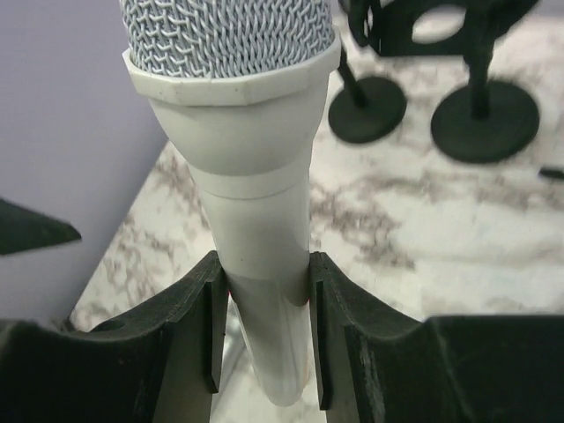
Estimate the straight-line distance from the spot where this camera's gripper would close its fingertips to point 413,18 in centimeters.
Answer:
16.5

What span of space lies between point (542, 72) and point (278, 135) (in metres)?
0.45

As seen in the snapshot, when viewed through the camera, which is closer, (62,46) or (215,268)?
(215,268)

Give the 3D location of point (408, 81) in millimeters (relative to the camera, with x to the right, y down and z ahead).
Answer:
(170, -180, 471)

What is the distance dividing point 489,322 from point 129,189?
78.1cm

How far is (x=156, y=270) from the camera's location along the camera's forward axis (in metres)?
0.60

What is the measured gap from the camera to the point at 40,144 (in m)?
0.59

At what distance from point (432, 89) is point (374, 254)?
0.754 ft

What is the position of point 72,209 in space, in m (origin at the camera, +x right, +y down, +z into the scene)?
(-0.408, -0.008, 0.661)

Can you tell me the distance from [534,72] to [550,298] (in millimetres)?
253

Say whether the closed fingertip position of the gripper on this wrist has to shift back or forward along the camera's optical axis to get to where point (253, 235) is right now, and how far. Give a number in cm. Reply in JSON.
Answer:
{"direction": "back", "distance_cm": 4.9}

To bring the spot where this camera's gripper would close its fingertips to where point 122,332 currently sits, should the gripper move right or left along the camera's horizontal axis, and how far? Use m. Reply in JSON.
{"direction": "left", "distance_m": 0.024}

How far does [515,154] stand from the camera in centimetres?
37.0

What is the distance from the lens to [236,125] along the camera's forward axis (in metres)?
0.07

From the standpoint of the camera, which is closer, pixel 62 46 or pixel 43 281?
pixel 62 46

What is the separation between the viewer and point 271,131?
77 millimetres

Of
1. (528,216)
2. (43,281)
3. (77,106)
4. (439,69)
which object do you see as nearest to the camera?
(528,216)

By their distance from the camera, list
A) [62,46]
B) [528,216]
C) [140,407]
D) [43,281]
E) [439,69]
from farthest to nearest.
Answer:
1. [43,281]
2. [62,46]
3. [439,69]
4. [528,216]
5. [140,407]

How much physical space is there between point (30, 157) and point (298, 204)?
2.164ft

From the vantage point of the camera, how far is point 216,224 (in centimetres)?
10.3

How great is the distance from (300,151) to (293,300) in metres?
0.06

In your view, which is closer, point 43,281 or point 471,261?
point 471,261

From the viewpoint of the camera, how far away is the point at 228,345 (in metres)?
0.43

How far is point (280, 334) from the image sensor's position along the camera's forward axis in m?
0.14

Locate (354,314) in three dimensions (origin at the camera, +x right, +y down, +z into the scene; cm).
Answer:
(1.6, 2.3, 7.9)

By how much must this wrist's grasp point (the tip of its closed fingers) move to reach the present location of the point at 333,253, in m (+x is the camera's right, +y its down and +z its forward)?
(0.069, 0.031, 0.291)

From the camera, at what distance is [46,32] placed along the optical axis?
1.800ft
